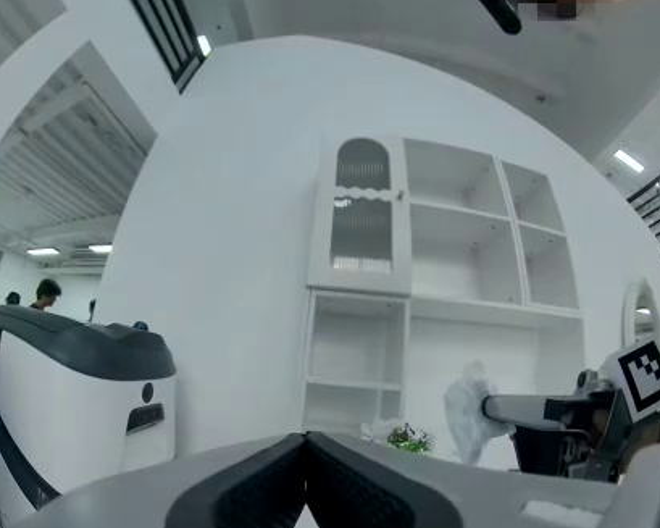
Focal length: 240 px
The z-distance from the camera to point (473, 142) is 128 centimeters.
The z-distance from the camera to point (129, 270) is 102 centimeters.
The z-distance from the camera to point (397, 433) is 42 centimeters.
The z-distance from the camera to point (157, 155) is 135 centimeters.
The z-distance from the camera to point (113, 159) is 187 centimeters.
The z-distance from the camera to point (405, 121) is 133 centimeters.
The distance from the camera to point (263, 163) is 123 centimeters.
